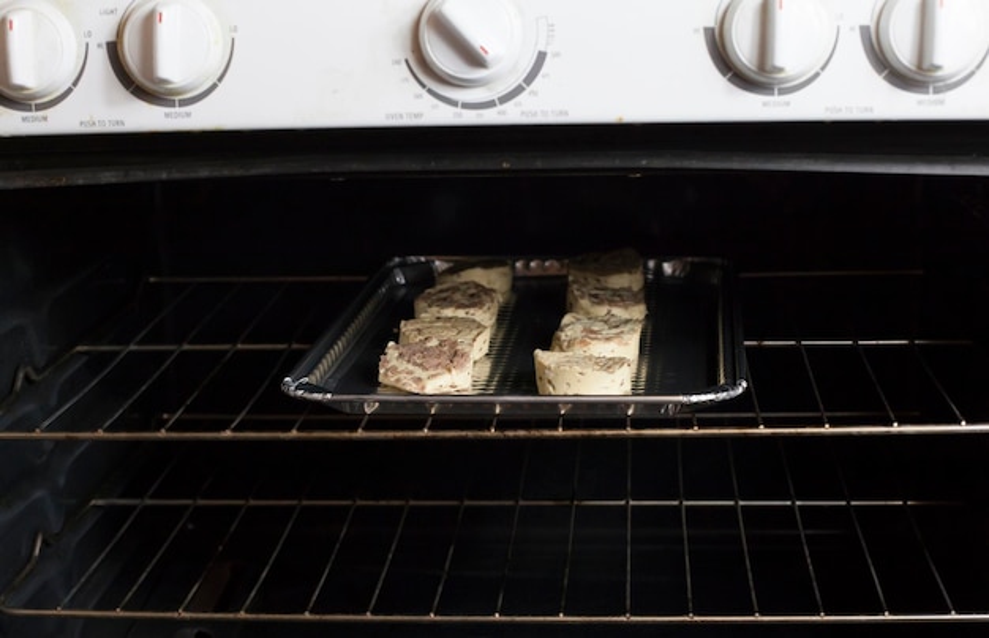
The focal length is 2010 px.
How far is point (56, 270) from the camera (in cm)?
119.8
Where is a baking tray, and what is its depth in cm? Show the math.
Position in the image: (528, 326)
Endpoints: (297, 364), (740, 335)
Size in the image = sqrt((740 - 297)^2 + (364 - 335)^2) = 444 px
Physical size ≈ 26.5 cm
Depth = focal length * physical size / size in the image = 2010 * 26.5 / 444 = 120.0 cm
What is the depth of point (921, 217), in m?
1.277
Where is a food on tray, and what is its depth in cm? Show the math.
Position in the image: (582, 373)
Endpoints: (536, 370), (631, 378)
Size in the image = sqrt((631 - 536)^2 + (378 - 370)^2) = 95 px
Physical size ≈ 5.3 cm
Depth = focal length * physical size / size in the image = 2010 * 5.3 / 95 = 112.1 cm
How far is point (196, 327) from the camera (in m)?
1.320
